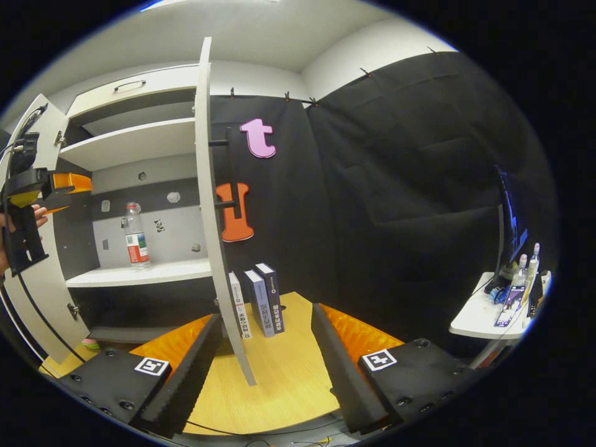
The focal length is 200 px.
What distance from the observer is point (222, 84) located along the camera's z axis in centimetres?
112.4

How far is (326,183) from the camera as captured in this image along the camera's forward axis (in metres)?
1.195

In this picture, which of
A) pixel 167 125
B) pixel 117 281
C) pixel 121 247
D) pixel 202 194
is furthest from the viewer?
pixel 121 247

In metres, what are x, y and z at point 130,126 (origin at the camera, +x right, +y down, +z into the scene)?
(-0.646, -0.467, 0.495)

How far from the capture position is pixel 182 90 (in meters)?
0.428

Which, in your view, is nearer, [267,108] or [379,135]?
[379,135]

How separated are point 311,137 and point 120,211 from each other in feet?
3.797

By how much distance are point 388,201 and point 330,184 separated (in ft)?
1.262

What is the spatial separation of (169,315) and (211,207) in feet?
2.054

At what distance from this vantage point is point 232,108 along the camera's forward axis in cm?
96.2

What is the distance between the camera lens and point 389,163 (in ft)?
2.886

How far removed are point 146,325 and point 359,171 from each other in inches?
49.11

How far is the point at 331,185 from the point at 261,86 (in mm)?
1209

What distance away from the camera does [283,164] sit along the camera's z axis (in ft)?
3.488

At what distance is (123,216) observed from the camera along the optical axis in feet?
1.776

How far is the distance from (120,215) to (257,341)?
0.780 meters

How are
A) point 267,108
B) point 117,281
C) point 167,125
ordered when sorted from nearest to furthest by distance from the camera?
point 117,281 → point 167,125 → point 267,108

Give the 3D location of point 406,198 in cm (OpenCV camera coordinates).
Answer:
(53.3, -13.3, 85.2)

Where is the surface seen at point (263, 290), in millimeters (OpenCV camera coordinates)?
(-111, 261, 633)

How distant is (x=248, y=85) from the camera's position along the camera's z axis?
4.079 ft

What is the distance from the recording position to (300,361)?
490mm

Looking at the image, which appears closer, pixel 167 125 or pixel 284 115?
pixel 167 125

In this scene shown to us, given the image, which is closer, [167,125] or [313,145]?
[167,125]
